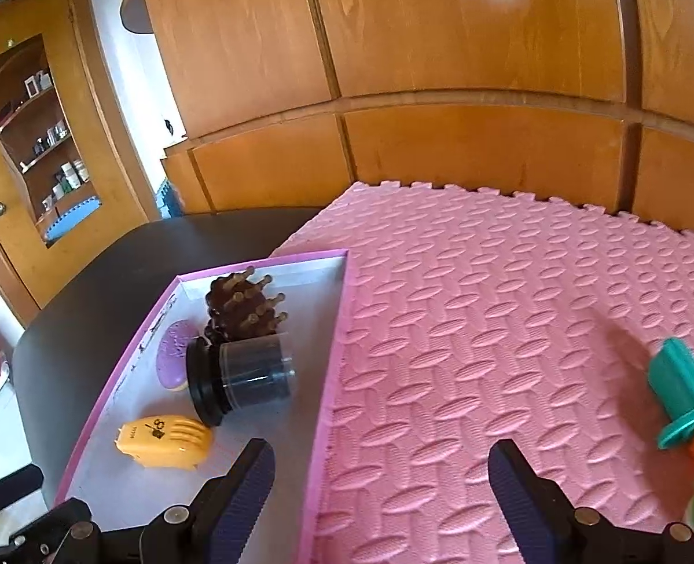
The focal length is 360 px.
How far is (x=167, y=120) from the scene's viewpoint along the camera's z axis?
0.77m

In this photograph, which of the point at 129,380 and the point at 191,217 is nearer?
the point at 129,380

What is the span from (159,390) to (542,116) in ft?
1.55

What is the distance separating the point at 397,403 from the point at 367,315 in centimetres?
8.7

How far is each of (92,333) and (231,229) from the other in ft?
0.95

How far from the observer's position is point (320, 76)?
450mm

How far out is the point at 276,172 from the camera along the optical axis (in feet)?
1.97

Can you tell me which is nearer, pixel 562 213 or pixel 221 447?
pixel 221 447

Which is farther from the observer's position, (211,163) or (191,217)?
(191,217)

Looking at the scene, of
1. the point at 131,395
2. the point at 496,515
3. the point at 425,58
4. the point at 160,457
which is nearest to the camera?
the point at 496,515

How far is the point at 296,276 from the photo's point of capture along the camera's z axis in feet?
1.04

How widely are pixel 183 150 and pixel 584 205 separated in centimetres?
75.7

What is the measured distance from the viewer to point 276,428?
8.00 inches

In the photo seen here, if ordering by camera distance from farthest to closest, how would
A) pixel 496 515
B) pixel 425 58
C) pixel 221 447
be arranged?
pixel 425 58
pixel 221 447
pixel 496 515

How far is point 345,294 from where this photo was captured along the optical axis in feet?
0.83

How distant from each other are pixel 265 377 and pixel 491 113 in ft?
1.24

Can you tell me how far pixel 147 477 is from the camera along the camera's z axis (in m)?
0.19

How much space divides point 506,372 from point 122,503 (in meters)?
0.28

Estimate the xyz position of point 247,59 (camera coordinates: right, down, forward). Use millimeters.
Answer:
(-166, -366, 482)

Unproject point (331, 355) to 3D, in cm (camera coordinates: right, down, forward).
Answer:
(-0.9, 4.3, 20.6)

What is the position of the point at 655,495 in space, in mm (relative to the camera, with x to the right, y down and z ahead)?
(165, 106, 109)

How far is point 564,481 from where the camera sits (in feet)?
0.45

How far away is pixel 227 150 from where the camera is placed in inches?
24.69
